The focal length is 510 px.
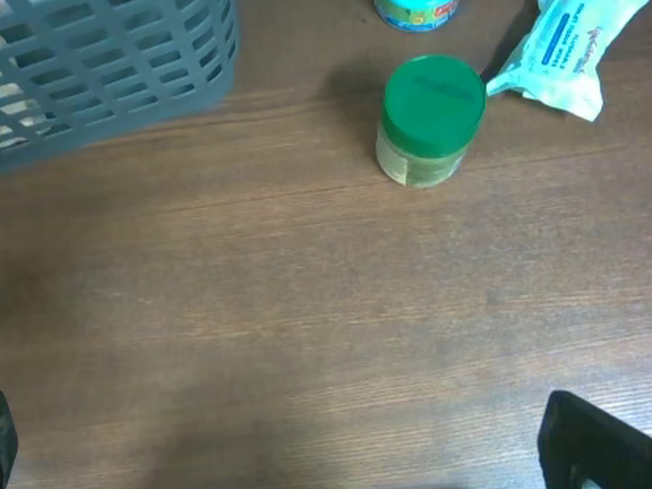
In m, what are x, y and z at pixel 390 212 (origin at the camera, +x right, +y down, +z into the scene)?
(0.050, -0.026, 0.410)

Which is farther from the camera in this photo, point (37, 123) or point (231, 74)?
point (231, 74)

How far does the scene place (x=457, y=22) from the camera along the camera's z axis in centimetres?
45.3

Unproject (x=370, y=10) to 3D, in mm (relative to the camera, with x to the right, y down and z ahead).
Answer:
(39, -211, 460)

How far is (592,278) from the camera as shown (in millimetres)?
392

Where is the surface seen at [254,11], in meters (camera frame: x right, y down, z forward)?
(-0.066, -0.216, 0.464)

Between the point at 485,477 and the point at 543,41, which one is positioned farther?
the point at 543,41

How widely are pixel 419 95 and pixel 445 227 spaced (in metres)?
0.11

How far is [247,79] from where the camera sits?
44.5 centimetres

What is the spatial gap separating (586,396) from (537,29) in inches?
11.08

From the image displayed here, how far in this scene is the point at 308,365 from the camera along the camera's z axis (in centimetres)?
38.2

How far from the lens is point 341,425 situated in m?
0.37

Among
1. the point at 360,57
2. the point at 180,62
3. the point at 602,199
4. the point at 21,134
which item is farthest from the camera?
the point at 360,57

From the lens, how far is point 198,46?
14.04 inches

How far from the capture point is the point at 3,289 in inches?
15.84

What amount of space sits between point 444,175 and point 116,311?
278 mm

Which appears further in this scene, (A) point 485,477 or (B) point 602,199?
(B) point 602,199

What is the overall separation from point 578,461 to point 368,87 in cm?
39.0

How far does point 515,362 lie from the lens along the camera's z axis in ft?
1.24

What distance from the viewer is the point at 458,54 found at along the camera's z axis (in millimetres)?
445

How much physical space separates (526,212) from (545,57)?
120mm

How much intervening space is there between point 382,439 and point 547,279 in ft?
0.55

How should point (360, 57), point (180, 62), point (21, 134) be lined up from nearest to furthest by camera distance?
1. point (180, 62)
2. point (21, 134)
3. point (360, 57)
